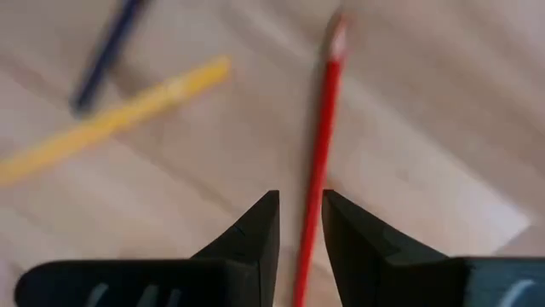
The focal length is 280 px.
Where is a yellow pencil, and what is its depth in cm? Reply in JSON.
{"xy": [163, 96], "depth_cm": 13.5}
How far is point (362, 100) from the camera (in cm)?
12.9
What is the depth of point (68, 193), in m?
0.159
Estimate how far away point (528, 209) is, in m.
0.140
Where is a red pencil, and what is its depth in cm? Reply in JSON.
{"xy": [337, 43], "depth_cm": 12.1}
